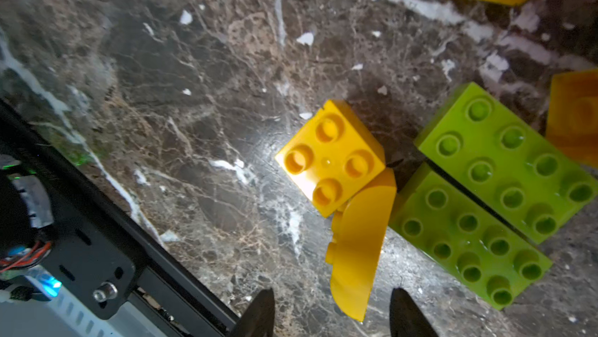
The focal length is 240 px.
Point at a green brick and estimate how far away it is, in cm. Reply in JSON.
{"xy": [535, 187], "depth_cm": 9.6}
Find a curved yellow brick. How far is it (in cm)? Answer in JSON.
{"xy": [360, 221], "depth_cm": 10.2}
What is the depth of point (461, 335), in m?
0.138
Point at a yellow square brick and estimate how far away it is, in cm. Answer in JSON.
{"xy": [331, 159], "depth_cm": 9.1}
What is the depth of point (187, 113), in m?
0.143
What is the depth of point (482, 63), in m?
0.107
